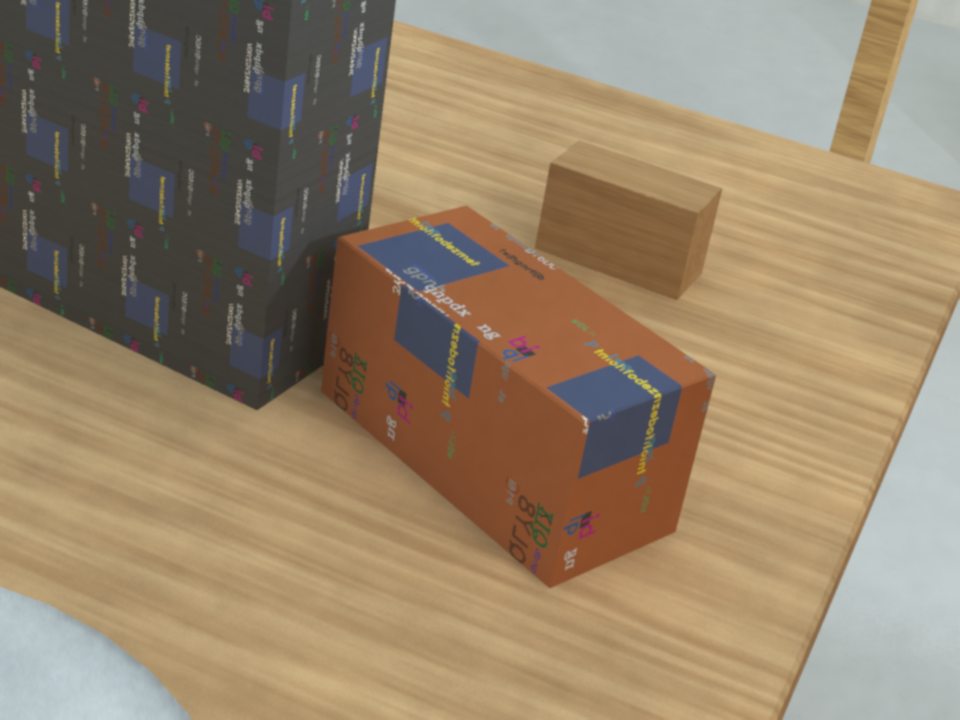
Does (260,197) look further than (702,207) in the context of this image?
No

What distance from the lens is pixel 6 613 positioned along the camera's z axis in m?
0.48

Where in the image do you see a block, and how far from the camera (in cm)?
(627,218), 72.7 cm

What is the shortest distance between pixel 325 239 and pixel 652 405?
149mm

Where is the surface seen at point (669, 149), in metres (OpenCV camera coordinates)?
(0.102, -0.113, 0.876)

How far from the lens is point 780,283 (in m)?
0.76

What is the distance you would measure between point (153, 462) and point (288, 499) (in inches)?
2.00

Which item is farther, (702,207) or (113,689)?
(702,207)

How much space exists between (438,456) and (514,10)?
254.3 cm

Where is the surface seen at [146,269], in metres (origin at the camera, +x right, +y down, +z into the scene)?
(-0.126, -0.034, 0.613)

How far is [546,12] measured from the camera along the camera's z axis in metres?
3.04

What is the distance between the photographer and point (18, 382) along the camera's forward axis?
0.61m

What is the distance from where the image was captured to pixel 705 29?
308.8cm

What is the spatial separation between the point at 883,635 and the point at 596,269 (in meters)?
1.01

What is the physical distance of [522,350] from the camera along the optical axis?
544 millimetres

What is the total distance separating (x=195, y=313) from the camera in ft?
2.00

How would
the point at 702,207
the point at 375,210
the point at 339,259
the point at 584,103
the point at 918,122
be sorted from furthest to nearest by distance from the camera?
1. the point at 918,122
2. the point at 584,103
3. the point at 375,210
4. the point at 702,207
5. the point at 339,259

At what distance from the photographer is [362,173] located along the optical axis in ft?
2.01
